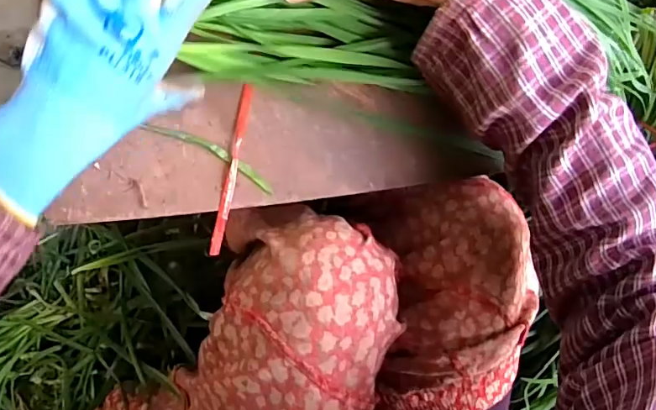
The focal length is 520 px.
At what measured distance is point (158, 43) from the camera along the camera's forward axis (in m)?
0.24

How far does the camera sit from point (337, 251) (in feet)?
1.08

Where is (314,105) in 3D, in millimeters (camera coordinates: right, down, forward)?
(-9, -71, 366)

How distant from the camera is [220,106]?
35.6 centimetres

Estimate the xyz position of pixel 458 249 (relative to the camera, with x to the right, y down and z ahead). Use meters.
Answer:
(0.102, 0.036, 0.390)

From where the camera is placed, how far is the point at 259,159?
0.36 meters

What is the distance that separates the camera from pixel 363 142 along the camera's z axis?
0.37 m

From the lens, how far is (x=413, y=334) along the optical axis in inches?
16.22

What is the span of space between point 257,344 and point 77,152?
0.553 ft

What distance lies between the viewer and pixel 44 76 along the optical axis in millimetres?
232

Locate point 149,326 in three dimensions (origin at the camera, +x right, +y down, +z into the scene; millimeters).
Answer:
(-207, 151, 582)

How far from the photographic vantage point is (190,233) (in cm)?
62.0

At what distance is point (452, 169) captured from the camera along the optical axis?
0.39 meters
